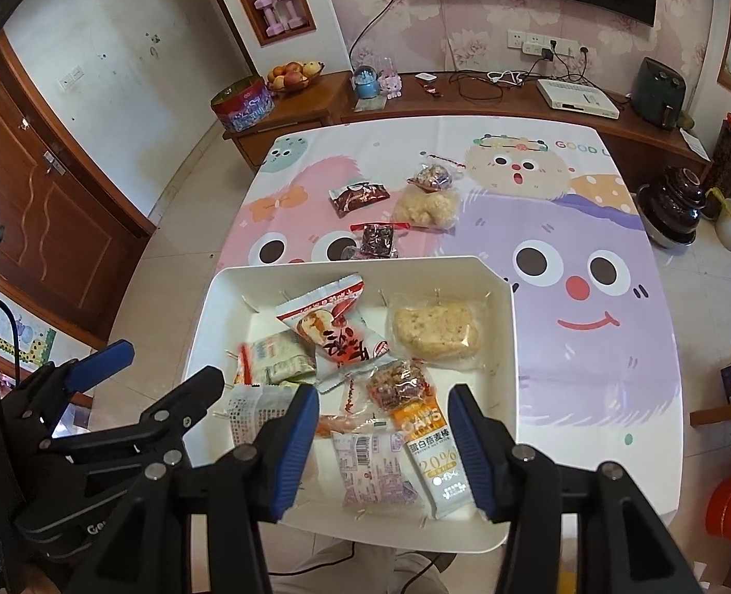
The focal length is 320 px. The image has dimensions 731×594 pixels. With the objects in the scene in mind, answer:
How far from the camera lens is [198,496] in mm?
63

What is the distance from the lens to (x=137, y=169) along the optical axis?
1604 mm

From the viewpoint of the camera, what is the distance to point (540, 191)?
15.23 inches

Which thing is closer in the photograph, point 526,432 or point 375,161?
point 526,432

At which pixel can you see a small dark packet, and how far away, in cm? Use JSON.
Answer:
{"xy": [377, 240], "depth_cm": 38.5}

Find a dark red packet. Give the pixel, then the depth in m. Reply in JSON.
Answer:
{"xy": [359, 196], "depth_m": 0.438}

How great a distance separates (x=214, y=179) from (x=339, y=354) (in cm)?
201.9

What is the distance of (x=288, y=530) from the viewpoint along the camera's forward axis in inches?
32.02

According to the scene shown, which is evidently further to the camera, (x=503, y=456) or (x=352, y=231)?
(x=352, y=231)

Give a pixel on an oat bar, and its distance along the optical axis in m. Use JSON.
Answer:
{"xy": [436, 459], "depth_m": 0.257}

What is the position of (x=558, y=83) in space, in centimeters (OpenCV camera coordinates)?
(81.5, -94.4, 94.6)

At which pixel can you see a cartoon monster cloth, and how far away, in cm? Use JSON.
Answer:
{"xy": [562, 201], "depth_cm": 37.0}

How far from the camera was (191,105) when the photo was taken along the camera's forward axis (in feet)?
6.234

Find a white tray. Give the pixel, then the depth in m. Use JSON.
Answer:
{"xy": [504, 324], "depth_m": 0.251}

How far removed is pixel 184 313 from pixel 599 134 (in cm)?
198.5

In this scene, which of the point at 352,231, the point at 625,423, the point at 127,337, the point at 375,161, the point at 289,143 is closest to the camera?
the point at 625,423

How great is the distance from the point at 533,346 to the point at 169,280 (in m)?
1.734

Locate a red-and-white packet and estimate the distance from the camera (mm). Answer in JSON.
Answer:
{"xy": [335, 330], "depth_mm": 289}

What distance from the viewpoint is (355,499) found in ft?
0.790

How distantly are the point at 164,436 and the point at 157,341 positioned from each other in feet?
5.129

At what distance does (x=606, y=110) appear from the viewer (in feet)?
2.685

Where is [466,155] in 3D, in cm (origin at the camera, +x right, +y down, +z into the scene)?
(15.7, -22.7, 45.1)

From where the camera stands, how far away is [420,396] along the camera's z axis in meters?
0.282
